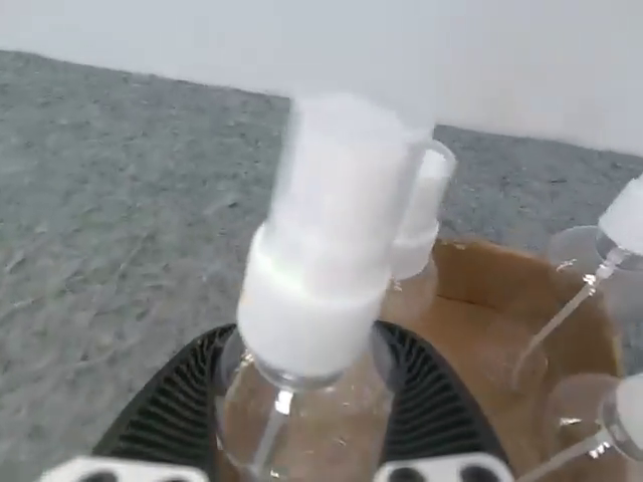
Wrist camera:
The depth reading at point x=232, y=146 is 313 millimetres.
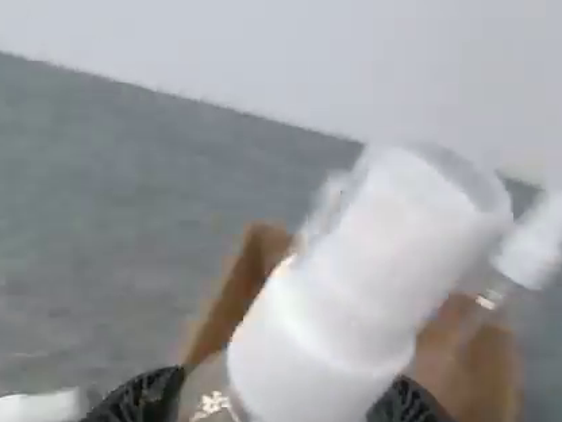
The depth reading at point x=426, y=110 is 544 millimetres.
